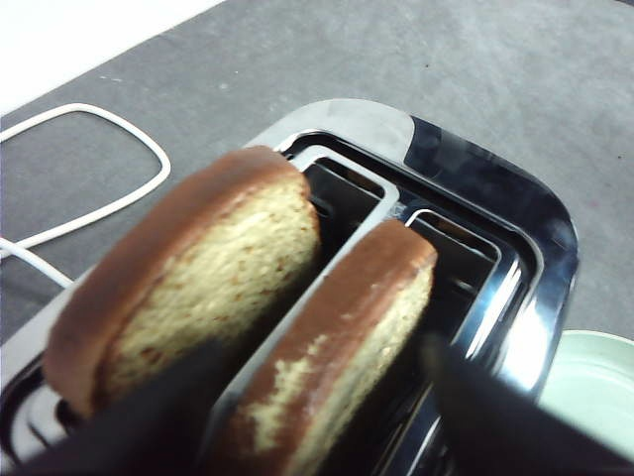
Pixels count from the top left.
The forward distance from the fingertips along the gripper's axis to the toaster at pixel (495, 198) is 8.7 cm.
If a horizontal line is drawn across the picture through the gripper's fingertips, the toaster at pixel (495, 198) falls above it.
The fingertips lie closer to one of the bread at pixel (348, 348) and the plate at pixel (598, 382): the bread.
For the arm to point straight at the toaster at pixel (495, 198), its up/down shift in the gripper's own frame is 1.8 cm up.
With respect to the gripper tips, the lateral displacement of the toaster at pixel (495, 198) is 7.4 cm to the right.
